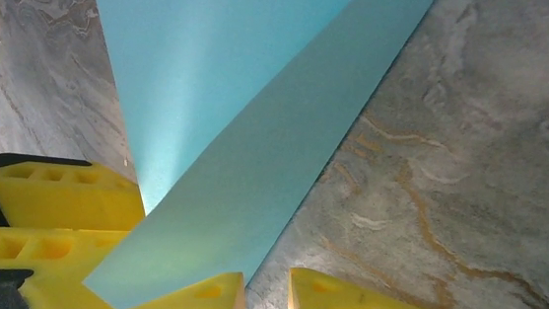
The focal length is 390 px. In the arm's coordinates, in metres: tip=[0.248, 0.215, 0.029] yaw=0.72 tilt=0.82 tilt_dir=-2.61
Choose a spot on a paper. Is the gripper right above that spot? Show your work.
Paper: pixel (220, 215)
Where the gripper would land: (309, 261)
Error right in the image ≈ -0.019 m
Error up in the image ≈ 0.012 m
Image right, in the arm's axes = (cos(yaw), sin(yaw)) = (cos(0.72), sin(0.72)) = (0.752, 0.659)
Image up, in the arm's axes = (-sin(yaw), cos(yaw)) = (-0.659, 0.752)
Move = error right × image right + error up × image up = -0.019 × (0.752, 0.659) + 0.012 × (-0.659, 0.752) = (-0.022, -0.003) m
Target = tip + move = (0.248, 0.215) + (-0.022, -0.003) = (0.226, 0.212) m
Distance to move = √((-0.022)² + (-0.003)²) = 0.022 m
Lined up (within 0.02 m)? 0.022 ≥ 0.02, so no
